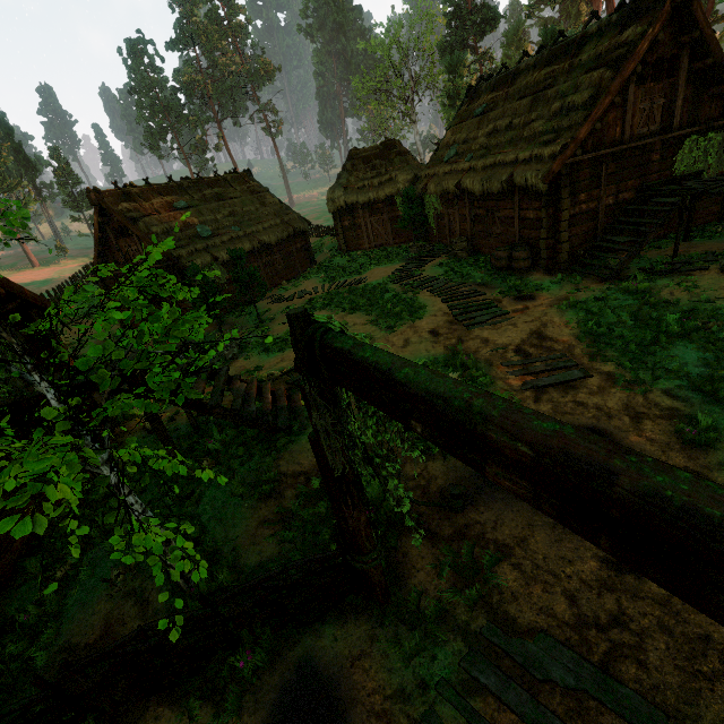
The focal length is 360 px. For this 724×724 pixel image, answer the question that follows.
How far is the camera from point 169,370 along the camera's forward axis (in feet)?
14.9

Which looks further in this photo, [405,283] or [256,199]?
[256,199]

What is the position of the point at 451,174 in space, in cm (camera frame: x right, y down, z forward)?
(468, -975, 1884)

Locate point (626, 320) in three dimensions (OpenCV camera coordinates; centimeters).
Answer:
(642, -100, 880)

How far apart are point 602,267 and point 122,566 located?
14773 mm

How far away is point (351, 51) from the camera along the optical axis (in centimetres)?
6694

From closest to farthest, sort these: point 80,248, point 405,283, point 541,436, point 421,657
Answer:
1. point 541,436
2. point 421,657
3. point 405,283
4. point 80,248

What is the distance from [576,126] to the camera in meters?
12.0

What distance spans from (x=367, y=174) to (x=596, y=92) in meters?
14.9

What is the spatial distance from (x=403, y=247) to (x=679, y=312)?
17.3m

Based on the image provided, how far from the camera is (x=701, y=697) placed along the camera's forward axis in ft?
10.4

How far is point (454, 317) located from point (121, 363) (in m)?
10.4

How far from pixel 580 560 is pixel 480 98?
76.2 ft

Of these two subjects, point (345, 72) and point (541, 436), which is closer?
point (541, 436)

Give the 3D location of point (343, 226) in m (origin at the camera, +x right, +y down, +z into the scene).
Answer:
(-1.36, -9.82, 26.30)

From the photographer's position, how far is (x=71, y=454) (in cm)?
243

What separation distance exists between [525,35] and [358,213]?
76.9 m

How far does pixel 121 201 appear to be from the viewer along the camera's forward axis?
19812mm

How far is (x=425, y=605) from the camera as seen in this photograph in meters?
4.27

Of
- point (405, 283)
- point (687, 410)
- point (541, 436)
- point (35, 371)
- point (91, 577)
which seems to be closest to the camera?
point (541, 436)

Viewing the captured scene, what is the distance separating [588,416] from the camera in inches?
252

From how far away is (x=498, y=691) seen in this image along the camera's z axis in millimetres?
3441

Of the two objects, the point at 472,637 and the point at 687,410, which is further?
the point at 687,410
